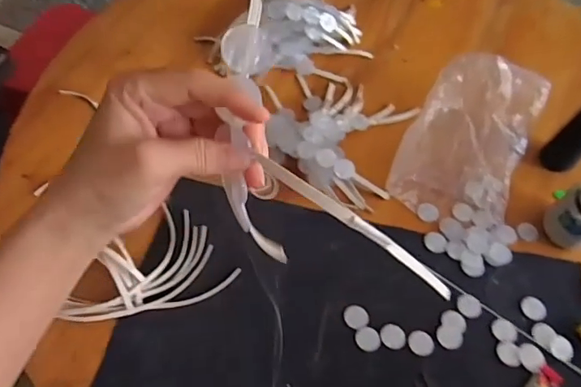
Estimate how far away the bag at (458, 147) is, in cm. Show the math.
Endpoints: (497, 55), (436, 220)
Real size ~ 22.6 cm
Apparent size = sqrt((497 - 436)**2 + (220 - 55)**2) = 176 px
Focal length ~ 500 px
Distance from the camera = focal length * real size / apparent size = 500 * 22.6 / 176 = 64.2 cm
